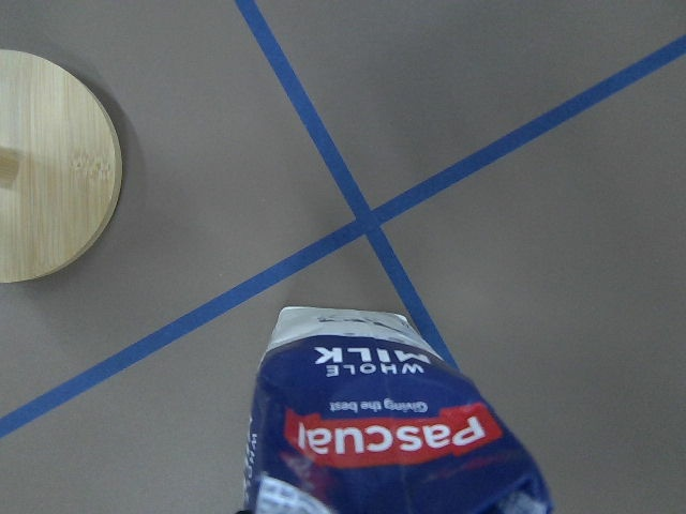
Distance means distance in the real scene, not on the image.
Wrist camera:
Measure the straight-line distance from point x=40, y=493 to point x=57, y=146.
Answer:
The distance is about 0.202 meters.
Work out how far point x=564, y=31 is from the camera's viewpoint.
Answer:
It's roughly 0.298 meters from the lens.
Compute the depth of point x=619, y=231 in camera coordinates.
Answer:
0.302 meters or so.
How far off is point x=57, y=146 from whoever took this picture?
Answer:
It's 0.274 meters away.
